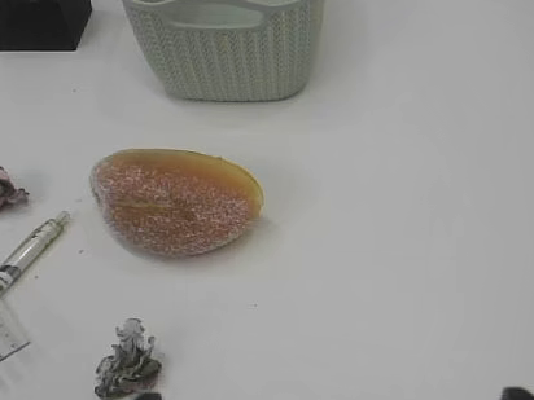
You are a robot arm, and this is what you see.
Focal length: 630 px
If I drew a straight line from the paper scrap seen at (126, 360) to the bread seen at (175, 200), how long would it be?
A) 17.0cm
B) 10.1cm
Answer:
B
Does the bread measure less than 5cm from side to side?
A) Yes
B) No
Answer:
B
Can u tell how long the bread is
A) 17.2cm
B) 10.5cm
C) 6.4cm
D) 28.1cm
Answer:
B
